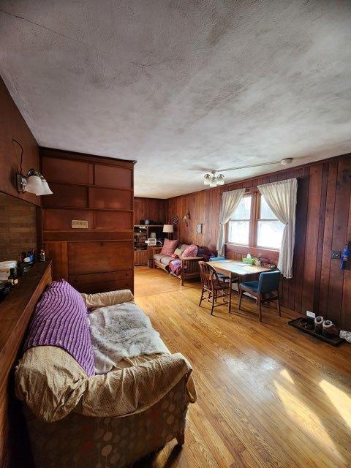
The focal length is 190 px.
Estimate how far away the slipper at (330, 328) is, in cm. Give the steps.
Edge pixels: (328, 319), (328, 336)
Real span across the view ≈ 21.6 cm
Span in the image = 336 - 319 = 17 px
Depth = focal length × real span / span in the image = 190 × 21.6 / 17 = 241.4 cm
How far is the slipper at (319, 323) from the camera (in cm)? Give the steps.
Edge pixels: (319, 315), (317, 333)
Real span across the view ≈ 24.1 cm
Span in the image = √((319 - 317)² + (333 - 315)²) = 18 px
Depth = focal length × real span / span in the image = 190 × 24.1 / 18 = 254.4 cm
